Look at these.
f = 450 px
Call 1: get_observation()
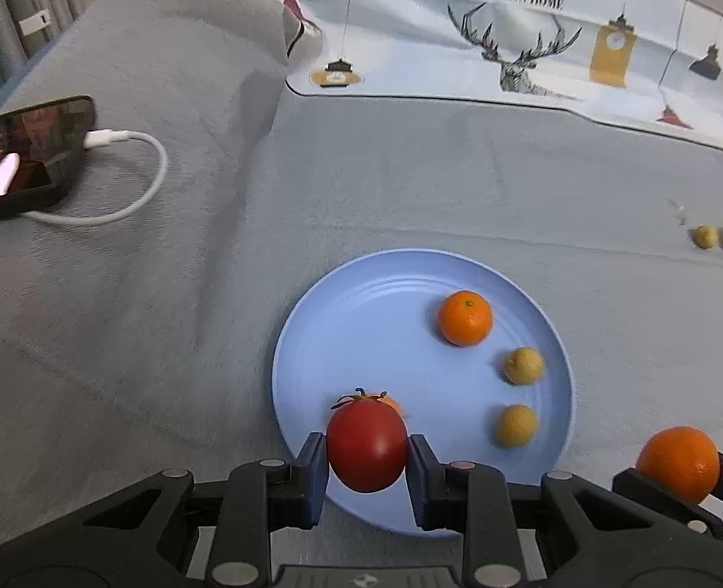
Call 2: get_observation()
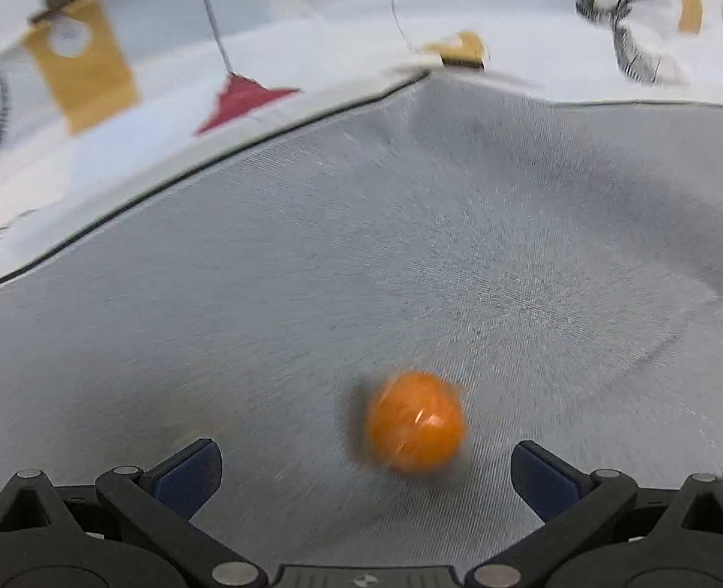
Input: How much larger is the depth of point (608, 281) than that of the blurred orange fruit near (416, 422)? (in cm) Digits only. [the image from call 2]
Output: 5.7
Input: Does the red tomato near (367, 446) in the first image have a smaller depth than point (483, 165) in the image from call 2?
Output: Yes
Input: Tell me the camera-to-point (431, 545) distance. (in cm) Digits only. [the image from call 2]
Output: 14.6
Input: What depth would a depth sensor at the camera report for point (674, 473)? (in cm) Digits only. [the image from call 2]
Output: 15.2
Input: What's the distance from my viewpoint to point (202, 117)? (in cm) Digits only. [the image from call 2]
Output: 25.8
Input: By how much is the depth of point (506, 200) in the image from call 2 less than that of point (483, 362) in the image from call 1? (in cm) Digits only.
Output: 7.6
